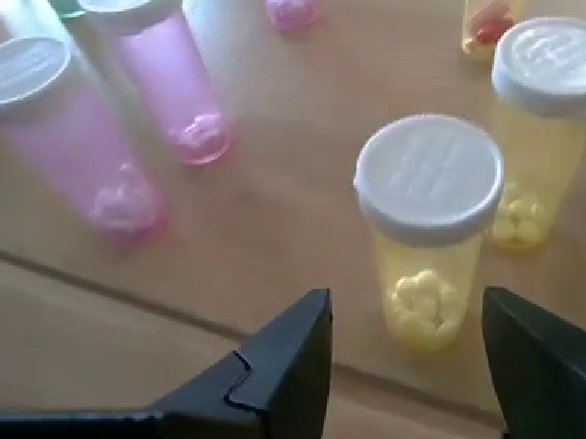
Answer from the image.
In this image, the depth of point (386, 305) is roughly 4.9 inches.
Point (386, 305) and point (574, 9) are 6.6 inches apart.
In terms of distance to the camera, between point (143, 8) and point (23, 196) the larger belongs to point (23, 196).
Comparing point (435, 273) with point (294, 9), the object at greater depth is point (294, 9).
